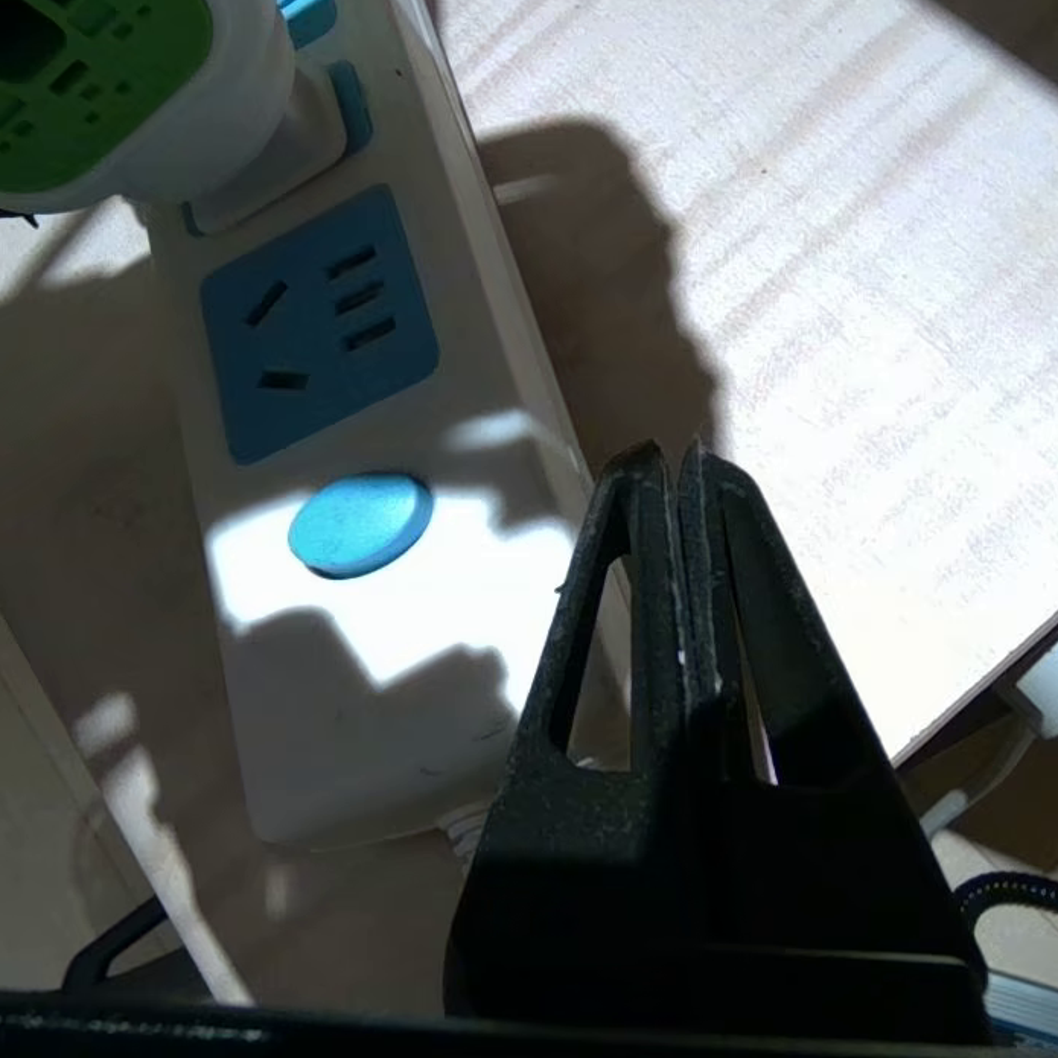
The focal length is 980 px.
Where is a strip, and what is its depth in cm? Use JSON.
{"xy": [335, 647], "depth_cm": 13.2}
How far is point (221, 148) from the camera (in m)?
0.138
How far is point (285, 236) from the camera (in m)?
0.150
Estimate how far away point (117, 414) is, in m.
0.185
